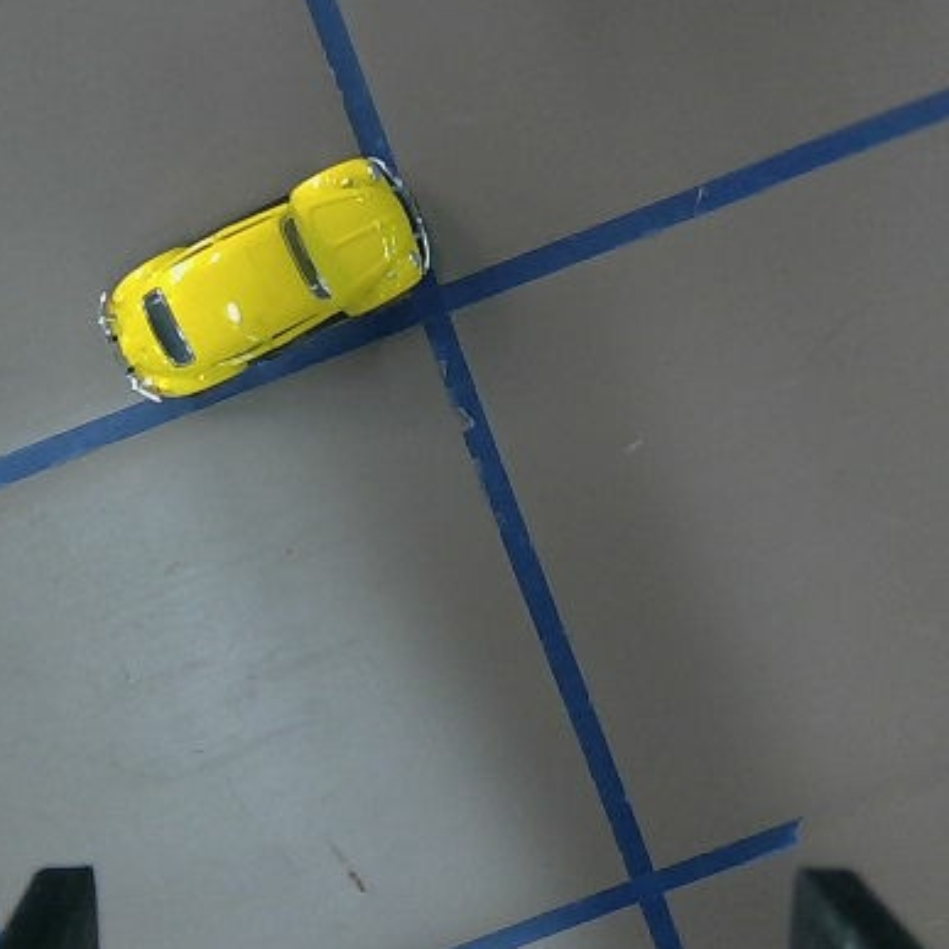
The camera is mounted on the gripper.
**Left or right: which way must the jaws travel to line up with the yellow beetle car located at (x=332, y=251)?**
left

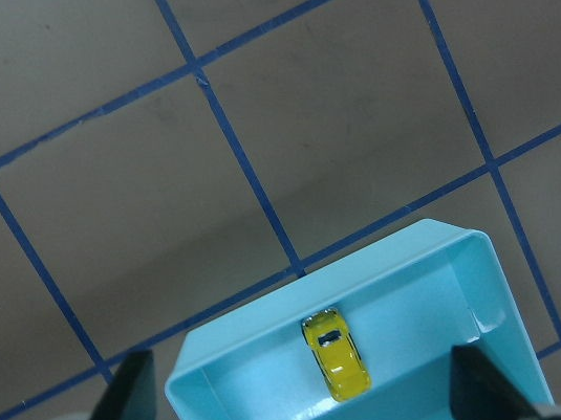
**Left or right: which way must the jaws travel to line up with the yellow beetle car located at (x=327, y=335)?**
right

